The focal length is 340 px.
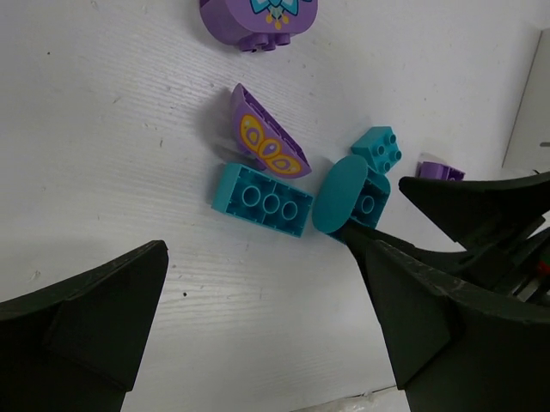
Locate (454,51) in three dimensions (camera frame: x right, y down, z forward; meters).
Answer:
(0.178, -0.161, 0.336)

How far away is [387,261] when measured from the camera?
125mm

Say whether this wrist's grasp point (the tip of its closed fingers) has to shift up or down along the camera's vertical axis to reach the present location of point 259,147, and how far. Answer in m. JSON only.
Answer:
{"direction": "up", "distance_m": 0.054}

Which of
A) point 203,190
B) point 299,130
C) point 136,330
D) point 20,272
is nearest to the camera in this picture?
point 136,330

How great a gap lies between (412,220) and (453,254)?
0.19 metres

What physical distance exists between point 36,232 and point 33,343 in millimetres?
121

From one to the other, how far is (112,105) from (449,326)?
0.596 feet

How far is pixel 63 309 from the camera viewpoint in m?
0.08

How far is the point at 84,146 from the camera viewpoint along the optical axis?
173mm

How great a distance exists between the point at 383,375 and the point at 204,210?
287 millimetres

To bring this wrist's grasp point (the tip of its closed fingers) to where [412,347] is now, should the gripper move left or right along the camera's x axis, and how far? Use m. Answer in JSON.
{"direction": "right", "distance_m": 0.047}

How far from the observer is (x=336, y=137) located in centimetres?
26.8

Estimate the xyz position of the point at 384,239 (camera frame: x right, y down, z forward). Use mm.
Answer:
(66, 18, 206)

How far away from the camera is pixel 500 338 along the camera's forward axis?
6.1 cm

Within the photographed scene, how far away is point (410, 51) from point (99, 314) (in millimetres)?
316

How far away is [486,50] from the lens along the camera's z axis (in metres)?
0.37

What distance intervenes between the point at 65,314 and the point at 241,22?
16.1cm

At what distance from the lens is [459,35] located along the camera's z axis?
335 mm

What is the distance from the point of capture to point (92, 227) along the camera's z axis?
0.18m

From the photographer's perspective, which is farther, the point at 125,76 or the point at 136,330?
the point at 125,76

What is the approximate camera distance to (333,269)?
0.29m

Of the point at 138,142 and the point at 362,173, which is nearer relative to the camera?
the point at 138,142

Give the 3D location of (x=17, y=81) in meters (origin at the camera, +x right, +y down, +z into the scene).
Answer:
(-0.120, -0.060, 0.153)

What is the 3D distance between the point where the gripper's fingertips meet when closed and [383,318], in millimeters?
57

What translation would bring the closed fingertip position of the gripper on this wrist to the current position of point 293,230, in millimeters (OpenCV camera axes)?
(17, -3, 85)

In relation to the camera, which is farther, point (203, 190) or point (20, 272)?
point (203, 190)

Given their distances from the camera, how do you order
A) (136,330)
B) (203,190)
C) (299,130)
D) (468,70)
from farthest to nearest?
(468,70), (299,130), (203,190), (136,330)
